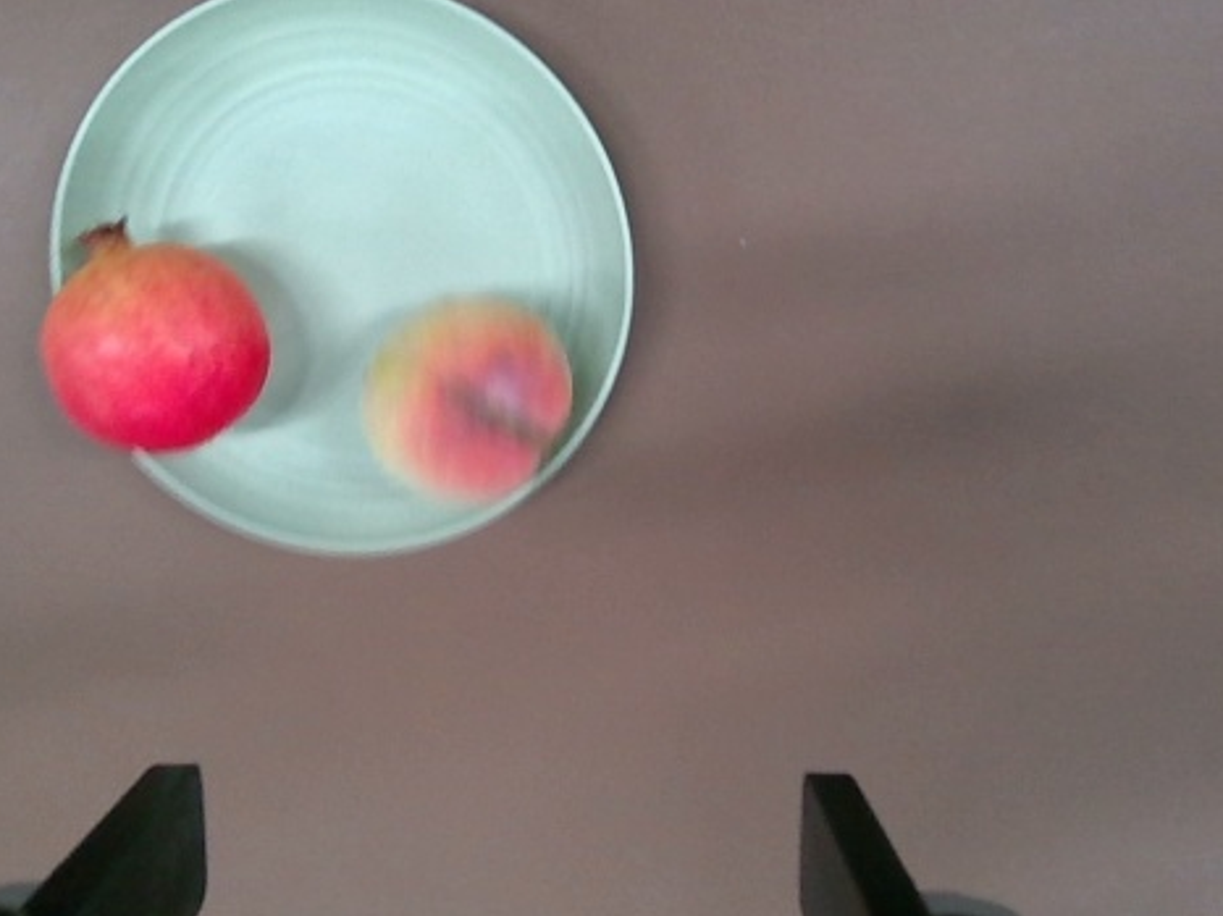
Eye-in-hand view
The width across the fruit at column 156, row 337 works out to 0.08 m.
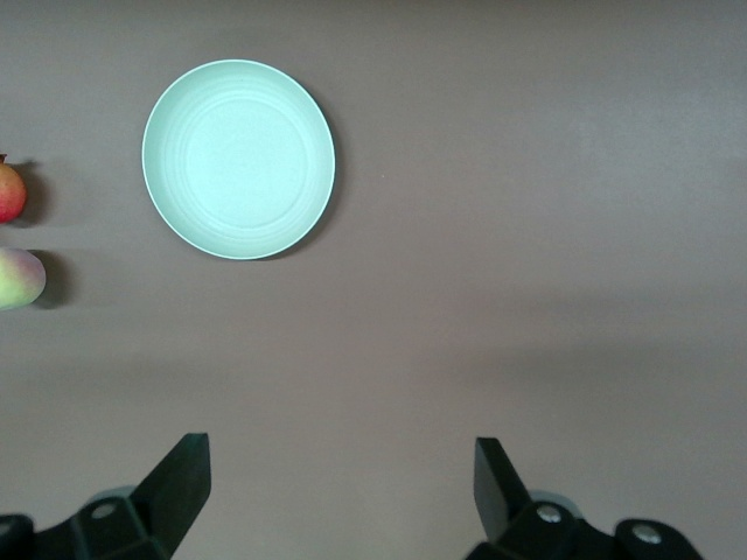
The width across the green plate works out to 0.23 m.
